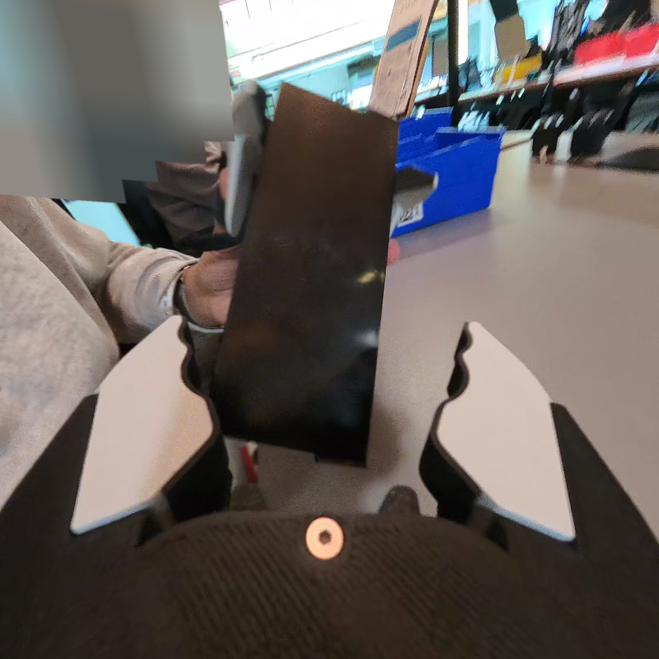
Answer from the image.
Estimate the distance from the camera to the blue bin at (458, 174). 43.9 cm
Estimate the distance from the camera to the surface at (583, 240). 34.0 cm
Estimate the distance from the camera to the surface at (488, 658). 4.0 cm
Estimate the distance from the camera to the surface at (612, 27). 198.5 cm
